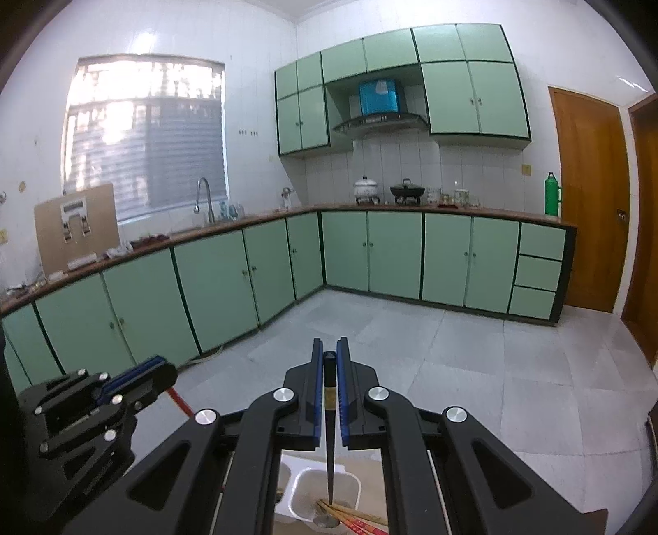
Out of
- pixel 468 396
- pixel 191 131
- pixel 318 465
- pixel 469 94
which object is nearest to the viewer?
pixel 318 465

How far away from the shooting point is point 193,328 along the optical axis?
52.72 inches

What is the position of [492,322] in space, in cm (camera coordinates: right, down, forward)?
(120.7, 31.3, 157.3)

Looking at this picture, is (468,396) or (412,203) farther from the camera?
(412,203)

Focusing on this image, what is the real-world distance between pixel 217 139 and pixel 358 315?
1900mm

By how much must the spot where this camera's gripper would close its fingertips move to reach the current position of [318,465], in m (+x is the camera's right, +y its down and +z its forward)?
(-0.014, 0.182, 0.110)

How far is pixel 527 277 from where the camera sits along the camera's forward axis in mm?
1382

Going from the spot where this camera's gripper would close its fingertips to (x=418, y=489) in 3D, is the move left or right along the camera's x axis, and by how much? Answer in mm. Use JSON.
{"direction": "right", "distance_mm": 20}

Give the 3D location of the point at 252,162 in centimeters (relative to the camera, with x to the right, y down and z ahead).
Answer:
(-73.0, -111.8, 213.5)

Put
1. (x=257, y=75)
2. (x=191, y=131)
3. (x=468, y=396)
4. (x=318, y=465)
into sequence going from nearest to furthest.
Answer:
(x=318, y=465) → (x=468, y=396) → (x=191, y=131) → (x=257, y=75)

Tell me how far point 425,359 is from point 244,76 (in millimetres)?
2860

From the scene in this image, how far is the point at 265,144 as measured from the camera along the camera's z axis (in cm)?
221.1

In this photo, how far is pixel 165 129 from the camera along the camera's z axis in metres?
1.364

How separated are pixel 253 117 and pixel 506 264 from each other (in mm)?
2538

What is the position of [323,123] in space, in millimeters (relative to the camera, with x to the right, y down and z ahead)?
(-57, -1435, 1992)

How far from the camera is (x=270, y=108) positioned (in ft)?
7.047

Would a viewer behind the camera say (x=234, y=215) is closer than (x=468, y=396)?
No

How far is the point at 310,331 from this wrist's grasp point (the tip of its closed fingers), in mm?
1652

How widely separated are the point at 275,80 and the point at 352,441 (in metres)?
3.074

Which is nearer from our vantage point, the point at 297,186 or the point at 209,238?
the point at 209,238

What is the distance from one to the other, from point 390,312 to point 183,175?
1958 mm

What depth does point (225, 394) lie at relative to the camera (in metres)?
1.144

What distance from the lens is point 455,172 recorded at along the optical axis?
1907 millimetres

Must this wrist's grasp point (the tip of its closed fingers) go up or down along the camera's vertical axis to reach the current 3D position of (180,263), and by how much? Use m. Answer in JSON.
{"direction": "up", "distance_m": 0.128}

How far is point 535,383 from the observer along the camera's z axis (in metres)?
0.927

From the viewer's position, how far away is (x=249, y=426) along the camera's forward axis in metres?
0.064

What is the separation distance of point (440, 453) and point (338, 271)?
7.438 feet
